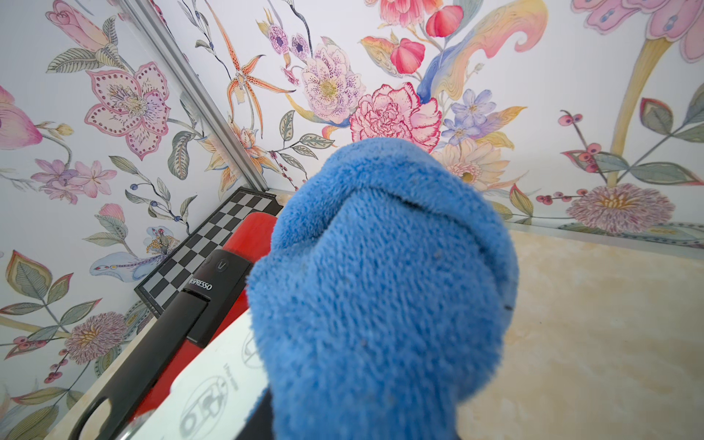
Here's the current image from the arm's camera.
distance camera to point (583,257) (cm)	32.1
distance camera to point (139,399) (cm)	16.7
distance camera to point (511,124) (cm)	31.1
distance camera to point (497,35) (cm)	26.3
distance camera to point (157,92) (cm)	52.2
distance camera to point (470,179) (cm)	39.1
